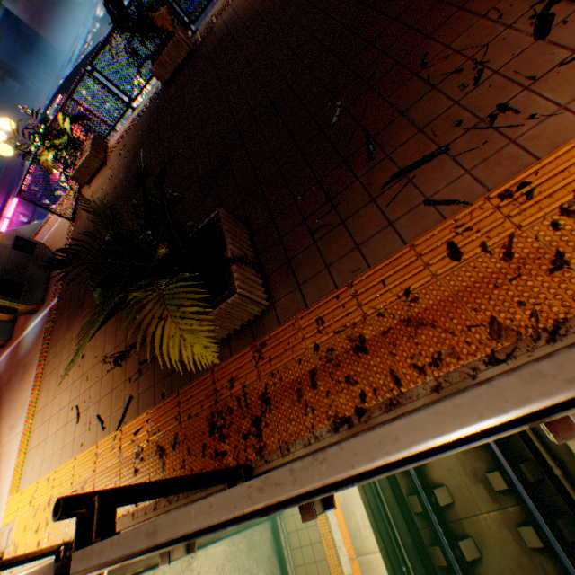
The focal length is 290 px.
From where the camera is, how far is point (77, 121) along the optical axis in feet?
25.1

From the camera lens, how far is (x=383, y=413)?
1725 mm

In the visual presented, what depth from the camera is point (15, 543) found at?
3.71 m

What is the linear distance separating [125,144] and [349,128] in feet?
22.9

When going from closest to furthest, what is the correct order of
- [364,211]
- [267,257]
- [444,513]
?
[364,211] < [267,257] < [444,513]

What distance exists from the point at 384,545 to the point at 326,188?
8.50 m

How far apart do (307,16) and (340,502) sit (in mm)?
9913

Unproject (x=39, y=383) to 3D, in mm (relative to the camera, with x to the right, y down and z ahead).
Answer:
(-4392, 1698, 5102)

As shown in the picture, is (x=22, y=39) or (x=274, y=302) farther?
(x=22, y=39)

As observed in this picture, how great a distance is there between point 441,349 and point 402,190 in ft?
3.96

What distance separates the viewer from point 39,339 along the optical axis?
6.00 m

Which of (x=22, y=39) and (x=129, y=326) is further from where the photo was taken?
(x=22, y=39)

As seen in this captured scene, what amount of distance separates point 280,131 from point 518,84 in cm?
225

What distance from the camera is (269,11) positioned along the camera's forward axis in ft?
15.9

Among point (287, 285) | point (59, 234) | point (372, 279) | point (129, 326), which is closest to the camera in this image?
point (372, 279)

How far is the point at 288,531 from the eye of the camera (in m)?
7.83

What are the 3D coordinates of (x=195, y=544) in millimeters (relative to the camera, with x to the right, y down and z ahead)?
(-1015, 2838, 3170)

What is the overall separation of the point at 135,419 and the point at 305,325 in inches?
90.8

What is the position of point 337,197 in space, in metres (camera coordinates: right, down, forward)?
(0.44, -0.79, 2.53)

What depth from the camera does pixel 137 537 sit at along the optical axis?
975mm

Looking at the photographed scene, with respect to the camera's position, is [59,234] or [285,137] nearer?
[285,137]

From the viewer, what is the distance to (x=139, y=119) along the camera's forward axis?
7.36 meters

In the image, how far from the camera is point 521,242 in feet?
5.26
